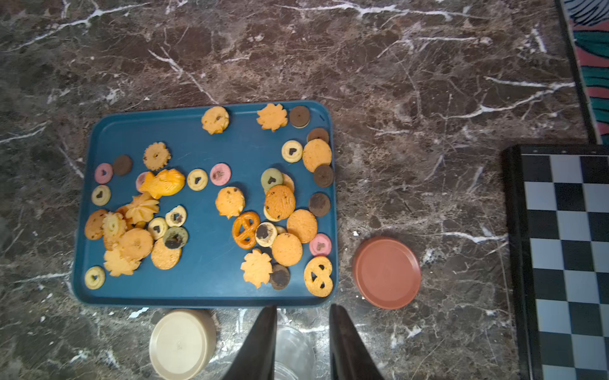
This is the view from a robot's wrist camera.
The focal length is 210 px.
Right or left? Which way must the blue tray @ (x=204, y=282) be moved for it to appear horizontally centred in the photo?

right

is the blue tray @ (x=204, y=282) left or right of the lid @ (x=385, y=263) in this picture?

left

